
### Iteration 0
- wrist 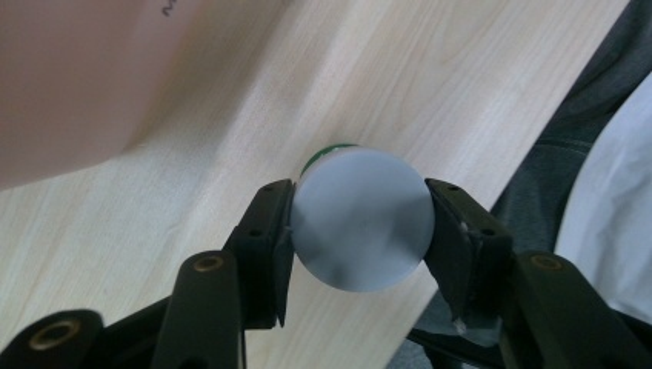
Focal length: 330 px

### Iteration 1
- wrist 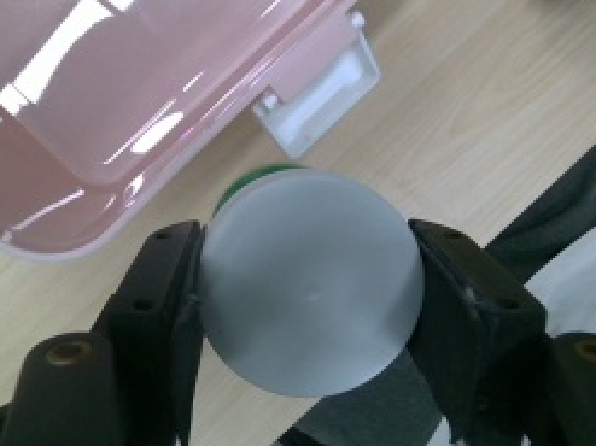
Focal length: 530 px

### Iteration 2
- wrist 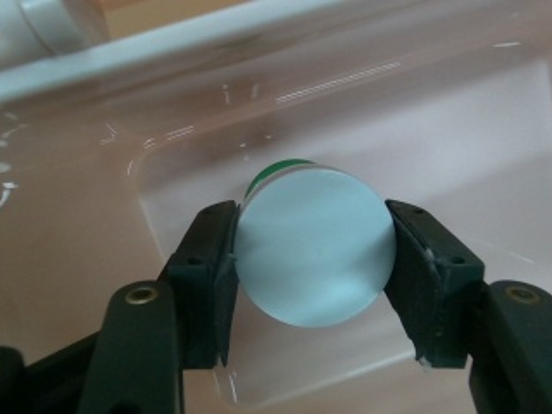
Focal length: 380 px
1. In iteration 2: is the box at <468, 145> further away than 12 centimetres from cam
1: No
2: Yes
2
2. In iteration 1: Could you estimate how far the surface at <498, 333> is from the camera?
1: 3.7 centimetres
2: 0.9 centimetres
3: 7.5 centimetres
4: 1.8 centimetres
3
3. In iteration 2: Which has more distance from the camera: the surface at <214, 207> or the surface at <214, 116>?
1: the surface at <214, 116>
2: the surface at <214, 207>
1
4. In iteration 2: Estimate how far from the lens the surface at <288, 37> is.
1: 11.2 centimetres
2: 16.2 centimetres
2
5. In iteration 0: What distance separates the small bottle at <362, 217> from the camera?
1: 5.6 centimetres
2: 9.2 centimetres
2
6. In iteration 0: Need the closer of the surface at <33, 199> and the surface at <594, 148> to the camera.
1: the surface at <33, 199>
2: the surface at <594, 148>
1
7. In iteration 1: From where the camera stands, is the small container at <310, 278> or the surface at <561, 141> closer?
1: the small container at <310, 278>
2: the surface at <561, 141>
1
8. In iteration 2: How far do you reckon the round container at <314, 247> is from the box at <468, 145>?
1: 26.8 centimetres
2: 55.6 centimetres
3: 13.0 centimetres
3
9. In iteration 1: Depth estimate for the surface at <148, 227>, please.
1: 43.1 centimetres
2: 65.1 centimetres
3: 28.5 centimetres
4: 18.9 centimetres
3
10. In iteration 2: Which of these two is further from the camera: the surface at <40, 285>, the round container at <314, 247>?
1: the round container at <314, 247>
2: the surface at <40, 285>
2
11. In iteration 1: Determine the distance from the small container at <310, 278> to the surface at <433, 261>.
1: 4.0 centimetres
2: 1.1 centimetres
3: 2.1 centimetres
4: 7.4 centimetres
3
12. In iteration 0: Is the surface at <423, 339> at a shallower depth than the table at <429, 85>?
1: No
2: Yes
1
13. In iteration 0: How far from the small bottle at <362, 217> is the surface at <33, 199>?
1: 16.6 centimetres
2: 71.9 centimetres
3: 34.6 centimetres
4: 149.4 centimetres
1
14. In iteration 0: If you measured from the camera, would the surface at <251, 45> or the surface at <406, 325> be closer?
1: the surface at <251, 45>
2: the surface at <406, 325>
1
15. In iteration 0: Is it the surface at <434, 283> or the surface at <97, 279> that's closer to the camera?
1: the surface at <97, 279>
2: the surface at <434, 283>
1
